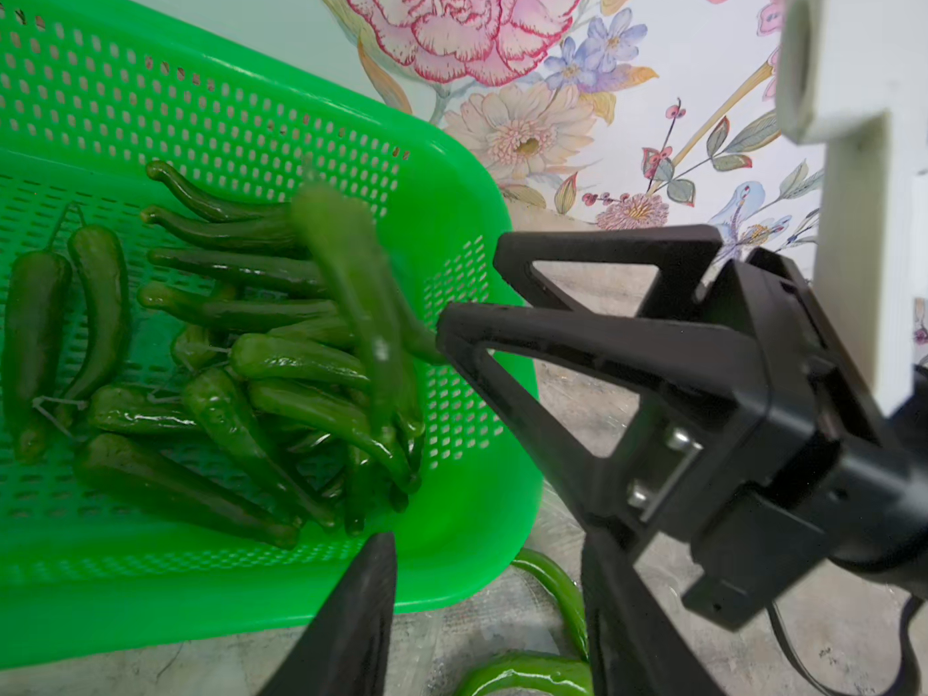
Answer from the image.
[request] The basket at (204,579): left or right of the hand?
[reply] left
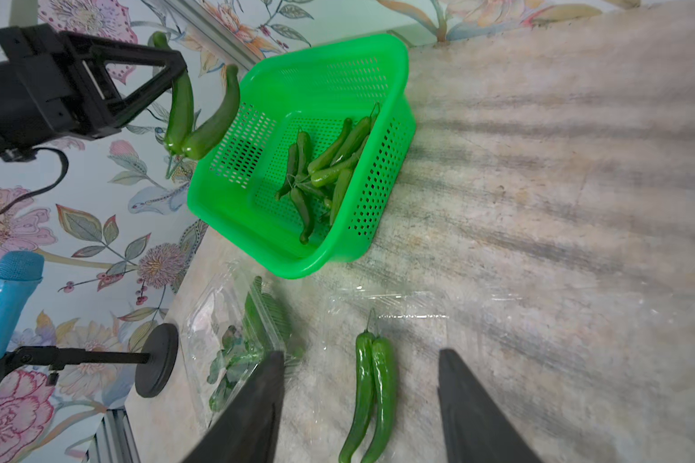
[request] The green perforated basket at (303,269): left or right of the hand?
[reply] left
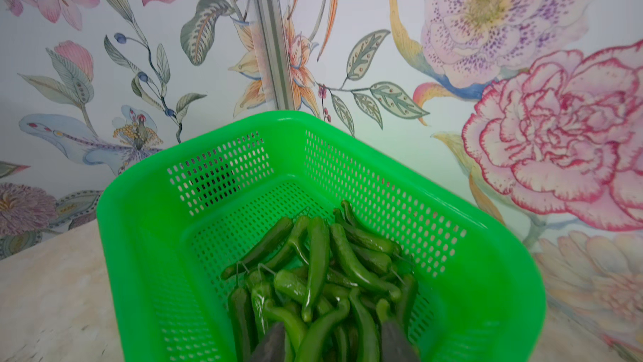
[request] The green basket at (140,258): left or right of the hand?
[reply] left
